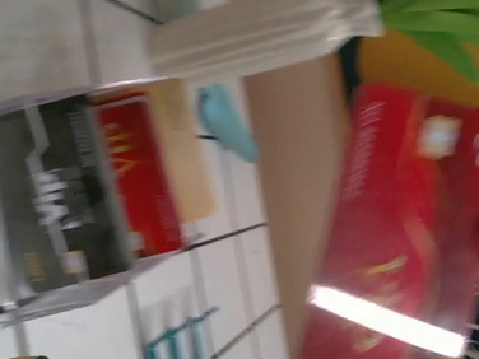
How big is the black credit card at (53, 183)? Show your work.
Actual size ~ 8.9 cm
Edges: (33, 105), (79, 282)
Size in pixels = sqrt((79 - 33)**2 + (282 - 105)**2) = 183 px
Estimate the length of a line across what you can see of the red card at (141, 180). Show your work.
Actual size ~ 8.6 cm
Edges: (120, 100), (161, 252)
Size in pixels = sqrt((161 - 120)**2 + (252 - 100)**2) = 157 px
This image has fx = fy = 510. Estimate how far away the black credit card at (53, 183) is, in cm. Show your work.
Distance = focal length * actual size / size in pixels = 510 * 8.9 / 183 = 24.8 cm
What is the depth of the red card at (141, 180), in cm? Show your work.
Distance = focal length * actual size / size in pixels = 510 * 8.6 / 157 = 27.9 cm
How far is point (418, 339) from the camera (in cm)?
15.3
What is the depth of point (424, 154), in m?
0.15
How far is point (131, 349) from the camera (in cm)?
33.8
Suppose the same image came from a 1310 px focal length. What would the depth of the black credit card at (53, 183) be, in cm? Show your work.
Distance = focal length * actual size / size in pixels = 1310 * 8.9 / 183 = 63.7 cm
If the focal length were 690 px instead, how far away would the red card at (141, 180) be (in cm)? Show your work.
Distance = focal length * actual size / size in pixels = 690 * 8.6 / 157 = 37.8 cm
